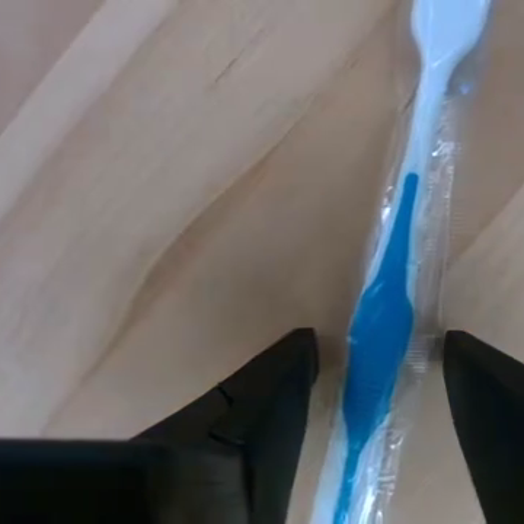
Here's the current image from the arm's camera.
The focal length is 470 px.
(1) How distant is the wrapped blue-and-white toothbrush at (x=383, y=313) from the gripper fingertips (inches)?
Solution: 0.6 in.
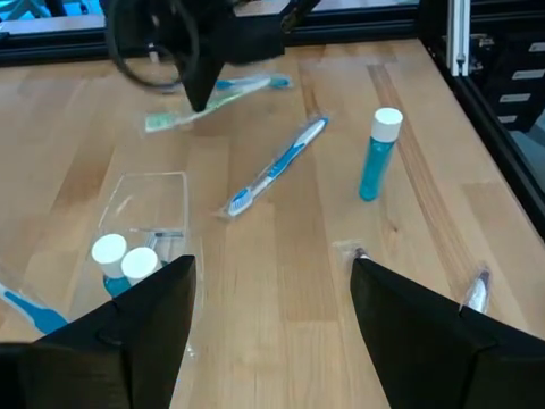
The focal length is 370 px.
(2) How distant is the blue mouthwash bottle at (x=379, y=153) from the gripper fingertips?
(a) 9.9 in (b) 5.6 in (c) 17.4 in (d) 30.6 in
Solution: (a)
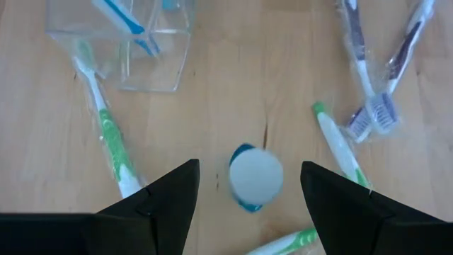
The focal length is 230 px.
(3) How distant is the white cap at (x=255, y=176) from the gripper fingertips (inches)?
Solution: 0.6 in.
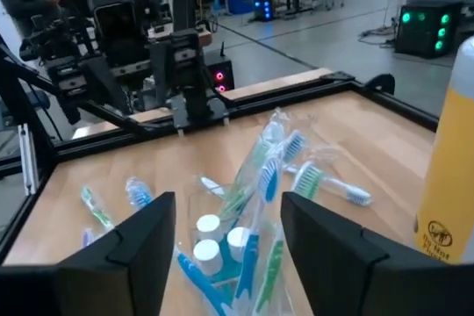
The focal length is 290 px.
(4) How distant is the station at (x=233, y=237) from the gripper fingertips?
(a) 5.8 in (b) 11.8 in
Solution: (a)
